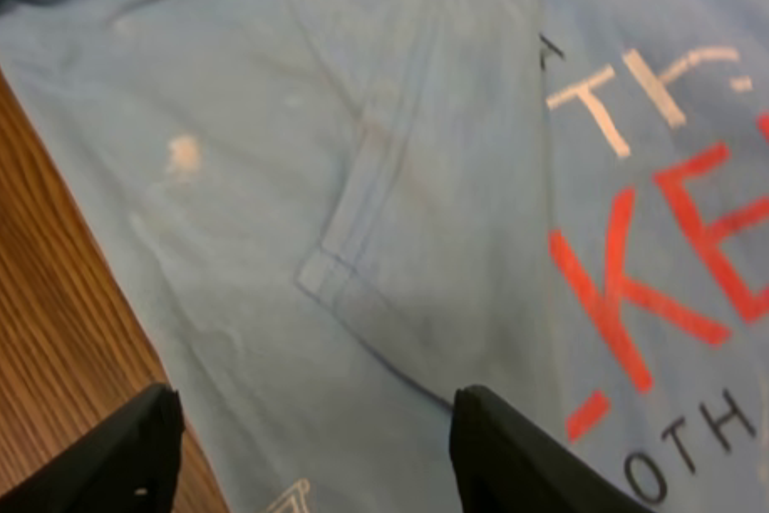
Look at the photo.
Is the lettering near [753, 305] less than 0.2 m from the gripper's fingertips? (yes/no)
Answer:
Yes.
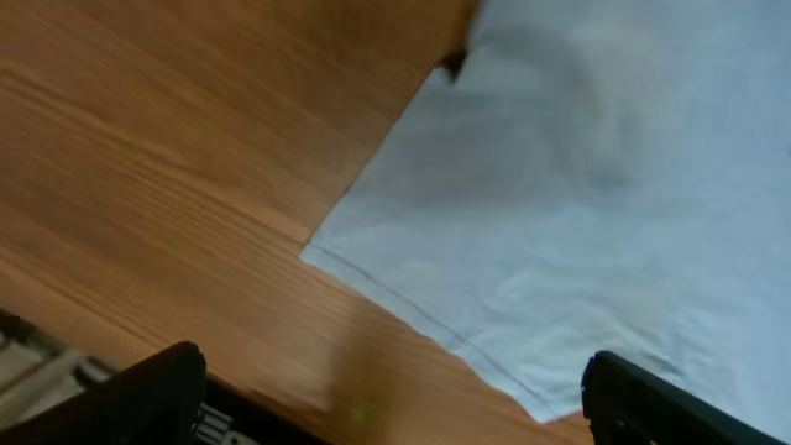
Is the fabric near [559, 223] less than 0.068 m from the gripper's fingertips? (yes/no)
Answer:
No.
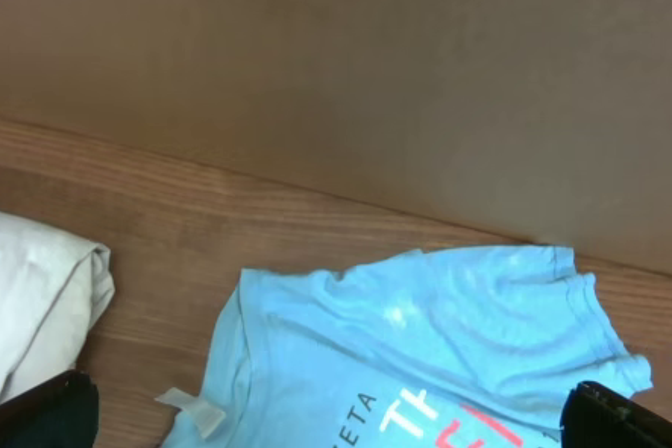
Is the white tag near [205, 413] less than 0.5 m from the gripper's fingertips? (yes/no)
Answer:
Yes.
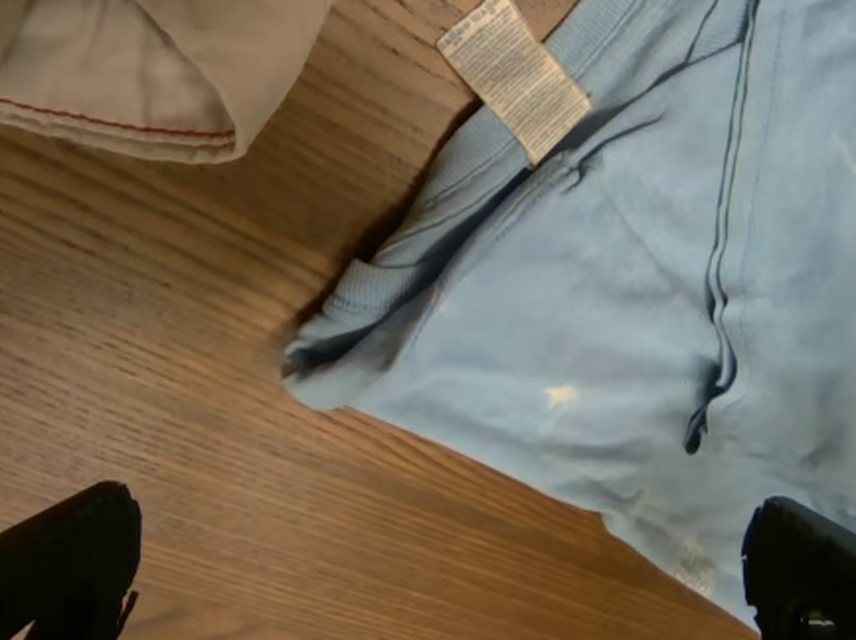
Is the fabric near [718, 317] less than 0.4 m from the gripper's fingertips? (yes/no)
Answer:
Yes.
